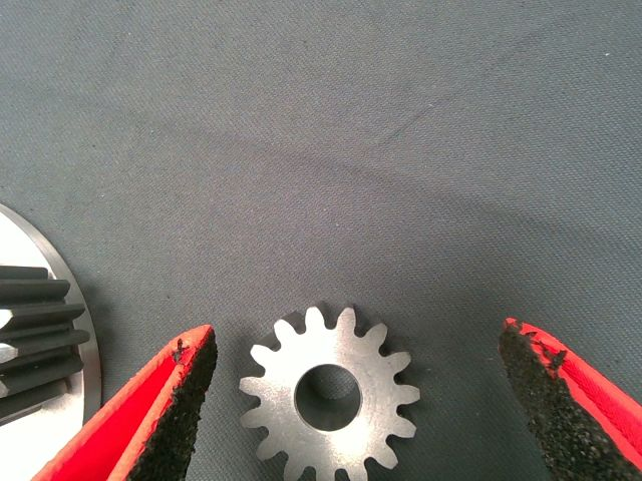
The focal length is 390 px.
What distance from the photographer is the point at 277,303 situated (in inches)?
4.75

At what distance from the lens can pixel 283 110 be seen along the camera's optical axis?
127mm

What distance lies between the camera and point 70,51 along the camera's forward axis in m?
0.134

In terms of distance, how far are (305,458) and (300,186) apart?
7.6cm

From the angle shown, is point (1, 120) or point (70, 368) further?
point (1, 120)

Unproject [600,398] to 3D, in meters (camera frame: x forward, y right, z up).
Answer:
(0.068, 0.049, -0.029)

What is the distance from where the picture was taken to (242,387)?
0.095 meters

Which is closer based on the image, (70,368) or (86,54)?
(70,368)

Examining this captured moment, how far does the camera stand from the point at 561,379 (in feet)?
0.240

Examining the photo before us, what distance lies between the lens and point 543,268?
0.118 meters

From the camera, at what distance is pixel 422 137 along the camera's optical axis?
0.406 ft

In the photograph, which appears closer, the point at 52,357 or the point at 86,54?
the point at 52,357

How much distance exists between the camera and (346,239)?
12.2 centimetres

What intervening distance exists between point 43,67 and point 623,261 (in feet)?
0.663

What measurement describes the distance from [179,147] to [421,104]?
0.081 metres

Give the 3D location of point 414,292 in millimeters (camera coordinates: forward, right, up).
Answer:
(119, 27, -18)

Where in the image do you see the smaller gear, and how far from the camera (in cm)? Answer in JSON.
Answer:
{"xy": [329, 393], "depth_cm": 11.4}

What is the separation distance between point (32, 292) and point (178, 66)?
0.083 m
